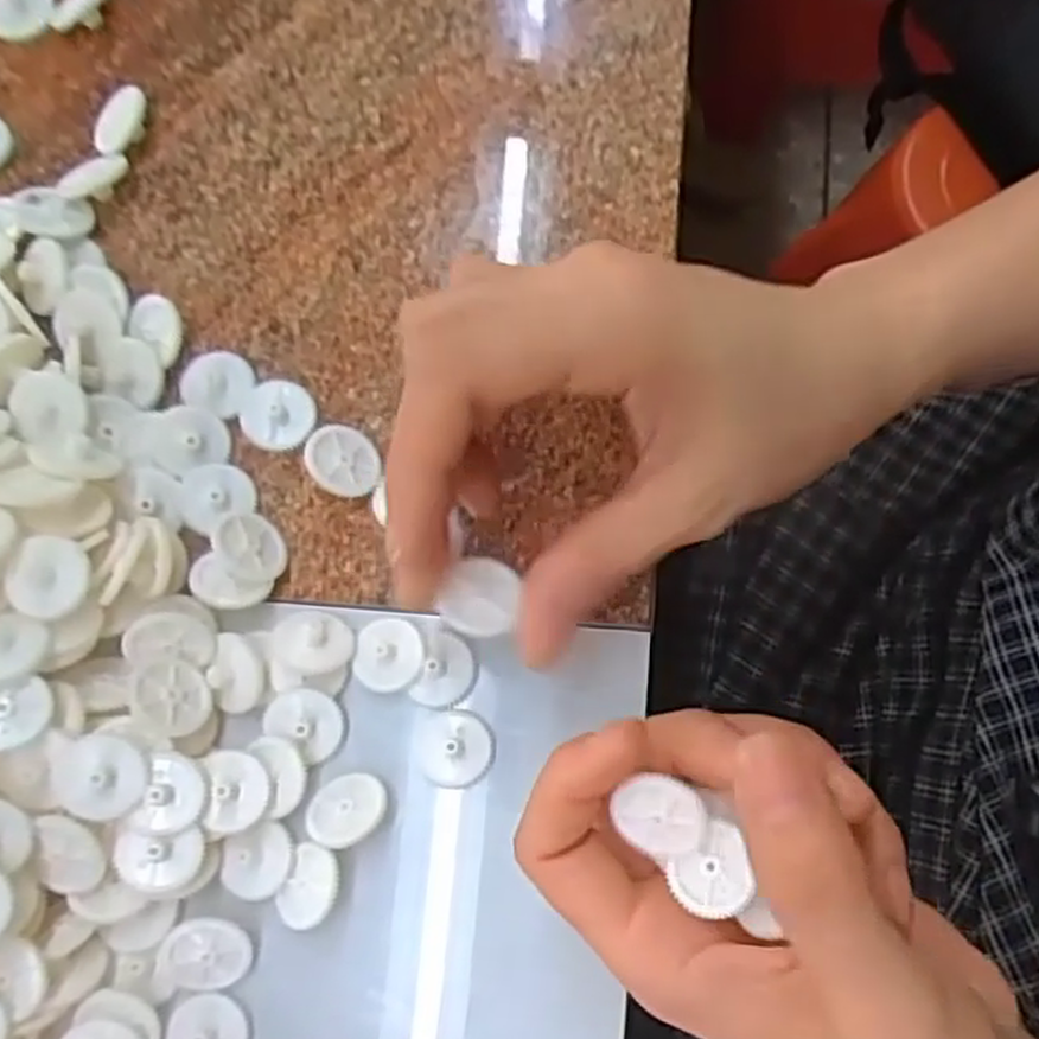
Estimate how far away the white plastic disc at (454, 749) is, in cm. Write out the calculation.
Endpoints: (454, 710), (454, 789)
Real size: about 2.2 cm
Size in pixels = 789 - 710 = 79 px
Focal length: about 950 px
Depth = focal length * real size / size in pixels = 950 * 2.2 / 79 = 26.5 cm
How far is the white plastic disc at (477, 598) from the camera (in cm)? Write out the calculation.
Endpoints: (436, 599), (520, 599)
Real size: about 2.1 cm
Size in pixels = 520 - 436 = 84 px
Depth = focal length * real size / size in pixels = 950 * 2.1 / 84 = 23.8 cm
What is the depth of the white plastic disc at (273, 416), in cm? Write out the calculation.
Endpoints: (238, 416), (317, 416)
Real size: about 2.3 cm
Size in pixels = 317 - 238 = 79 px
Depth = focal length * real size / size in pixels = 950 * 2.3 / 79 = 27.7 cm
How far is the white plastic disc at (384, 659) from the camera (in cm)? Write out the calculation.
Endpoints: (388, 616), (388, 694)
Real size: about 2.2 cm
Size in pixels = 694 - 616 = 78 px
Depth = focal length * real size / size in pixels = 950 * 2.2 / 78 = 26.8 cm
